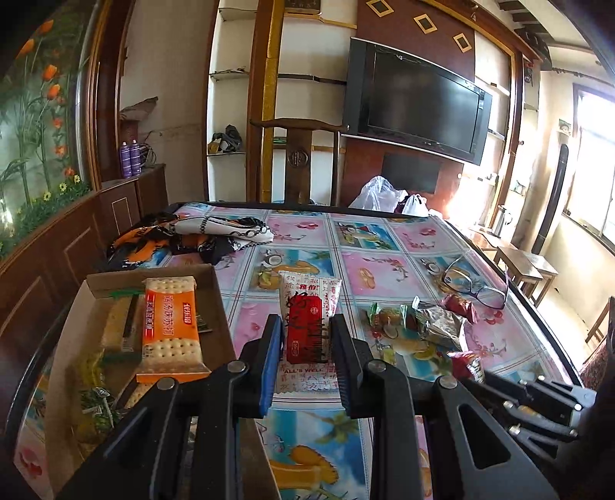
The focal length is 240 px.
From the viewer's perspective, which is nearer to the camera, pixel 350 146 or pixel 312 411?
pixel 312 411

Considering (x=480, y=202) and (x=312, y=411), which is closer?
(x=312, y=411)

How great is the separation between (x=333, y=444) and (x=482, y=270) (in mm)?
431

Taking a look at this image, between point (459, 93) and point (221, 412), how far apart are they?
2.01m

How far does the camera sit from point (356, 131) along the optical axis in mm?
1289

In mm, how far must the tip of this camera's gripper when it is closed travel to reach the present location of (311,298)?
14

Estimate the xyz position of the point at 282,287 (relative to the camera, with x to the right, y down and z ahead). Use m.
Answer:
(-0.014, 0.016, 0.134)

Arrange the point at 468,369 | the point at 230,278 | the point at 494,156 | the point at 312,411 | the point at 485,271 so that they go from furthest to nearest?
the point at 494,156 → the point at 485,271 → the point at 230,278 → the point at 312,411 → the point at 468,369

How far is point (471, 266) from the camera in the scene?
0.40 metres

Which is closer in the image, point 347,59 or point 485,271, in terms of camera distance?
point 485,271

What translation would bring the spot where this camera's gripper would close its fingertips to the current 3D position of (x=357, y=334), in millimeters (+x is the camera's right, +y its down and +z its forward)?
(61, 55, 137)

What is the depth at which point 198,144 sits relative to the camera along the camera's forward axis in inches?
52.89

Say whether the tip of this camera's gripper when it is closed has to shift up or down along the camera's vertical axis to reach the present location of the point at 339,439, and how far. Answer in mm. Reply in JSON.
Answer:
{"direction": "down", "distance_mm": 122}

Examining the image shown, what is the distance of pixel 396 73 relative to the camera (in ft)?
3.53

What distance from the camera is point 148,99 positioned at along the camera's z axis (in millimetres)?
1073

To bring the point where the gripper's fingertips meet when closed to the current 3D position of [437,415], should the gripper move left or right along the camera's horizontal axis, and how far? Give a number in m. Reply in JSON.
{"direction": "right", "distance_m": 0.042}

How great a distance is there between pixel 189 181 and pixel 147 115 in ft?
1.95

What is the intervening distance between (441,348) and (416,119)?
1575 millimetres

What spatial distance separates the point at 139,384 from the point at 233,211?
0.48 m

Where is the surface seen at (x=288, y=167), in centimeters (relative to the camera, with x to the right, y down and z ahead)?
(-8.6, -42.6, 104.7)

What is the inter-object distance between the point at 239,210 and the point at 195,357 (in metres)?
0.45

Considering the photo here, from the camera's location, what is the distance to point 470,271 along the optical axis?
1.281 feet

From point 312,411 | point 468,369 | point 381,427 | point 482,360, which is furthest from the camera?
point 482,360

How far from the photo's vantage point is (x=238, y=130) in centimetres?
129.6

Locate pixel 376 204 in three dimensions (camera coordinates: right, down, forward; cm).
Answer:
(42.3, -33.2, 136.6)

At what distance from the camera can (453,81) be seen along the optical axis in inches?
42.59

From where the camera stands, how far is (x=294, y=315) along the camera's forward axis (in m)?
0.12
